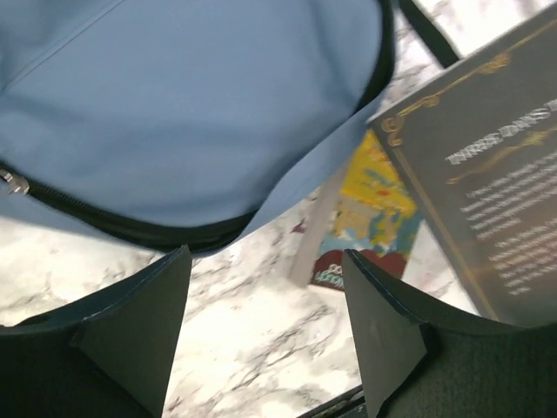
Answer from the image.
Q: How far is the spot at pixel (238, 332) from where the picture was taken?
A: Looks like 328 mm.
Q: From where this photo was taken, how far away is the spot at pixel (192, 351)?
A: Close to 310 mm.
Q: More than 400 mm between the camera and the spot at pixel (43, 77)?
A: nope
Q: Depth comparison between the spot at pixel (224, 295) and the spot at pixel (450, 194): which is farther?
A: The spot at pixel (224, 295), it's more distant.
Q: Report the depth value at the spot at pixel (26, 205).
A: The spot at pixel (26, 205) sits about 174 mm away.
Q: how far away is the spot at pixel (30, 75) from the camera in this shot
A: That's 199 mm.
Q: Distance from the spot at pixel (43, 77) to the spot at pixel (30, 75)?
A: About 7 mm.
